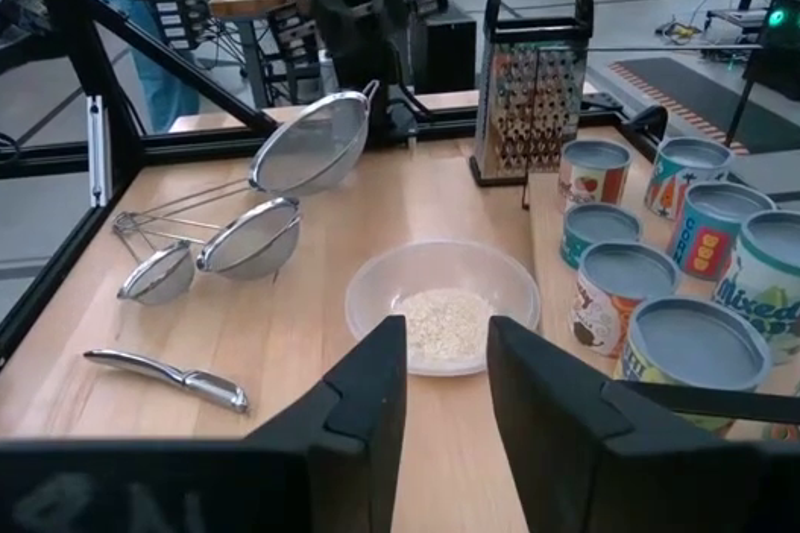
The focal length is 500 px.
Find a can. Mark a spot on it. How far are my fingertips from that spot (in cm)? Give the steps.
Where the fingertips would meet: pixel (452, 347), depth: about 10.9 cm
Can: pixel (629, 272), depth: about 33.6 cm
Forward = object depth - fingertip depth = 33.6 - 10.9 = 22.7 cm
Right of the fingertips: about 14.2 cm
Down from the fingertips: about -1.2 cm
Distance = sqrt(forward^2 + right^2 + down^2) = sqrt(22.7^2 + 14.2^2 + (-1.2)^2) = 26.8 cm
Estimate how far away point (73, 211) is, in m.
0.641
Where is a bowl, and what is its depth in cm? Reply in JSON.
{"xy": [437, 263], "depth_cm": 46.2}
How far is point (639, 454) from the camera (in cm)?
5.4
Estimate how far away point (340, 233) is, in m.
0.560
